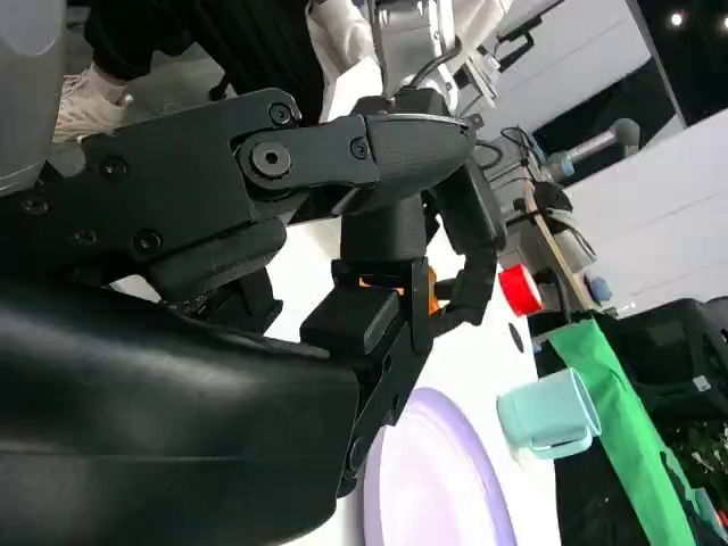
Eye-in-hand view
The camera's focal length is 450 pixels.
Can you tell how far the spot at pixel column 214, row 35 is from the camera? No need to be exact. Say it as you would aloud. seventy-three centimetres
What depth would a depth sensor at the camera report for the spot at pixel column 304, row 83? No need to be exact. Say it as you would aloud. seventy-nine centimetres
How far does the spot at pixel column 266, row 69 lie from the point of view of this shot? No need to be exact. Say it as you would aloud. seventy-seven centimetres
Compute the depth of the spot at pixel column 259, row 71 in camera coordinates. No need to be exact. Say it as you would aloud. seventy-seven centimetres
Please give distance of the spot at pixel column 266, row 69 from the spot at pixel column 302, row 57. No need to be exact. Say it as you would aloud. six centimetres
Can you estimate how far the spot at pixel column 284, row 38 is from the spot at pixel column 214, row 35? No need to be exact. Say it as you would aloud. eleven centimetres
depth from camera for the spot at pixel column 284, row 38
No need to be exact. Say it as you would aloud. seventy-five centimetres
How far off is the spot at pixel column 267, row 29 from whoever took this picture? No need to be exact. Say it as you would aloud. seventy-three centimetres
